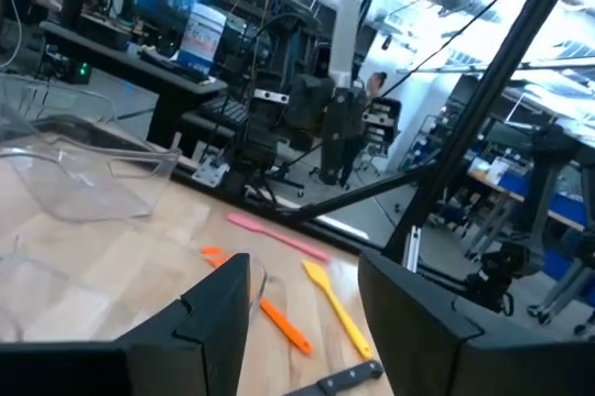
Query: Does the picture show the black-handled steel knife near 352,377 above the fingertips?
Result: no
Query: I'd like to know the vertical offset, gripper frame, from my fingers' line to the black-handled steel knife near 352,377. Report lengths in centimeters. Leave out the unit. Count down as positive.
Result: +24.6
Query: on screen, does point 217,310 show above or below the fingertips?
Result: below
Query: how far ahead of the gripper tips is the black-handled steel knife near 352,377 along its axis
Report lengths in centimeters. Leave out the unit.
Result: 19.2
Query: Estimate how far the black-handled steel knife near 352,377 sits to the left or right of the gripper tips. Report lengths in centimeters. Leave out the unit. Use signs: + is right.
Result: +7.7
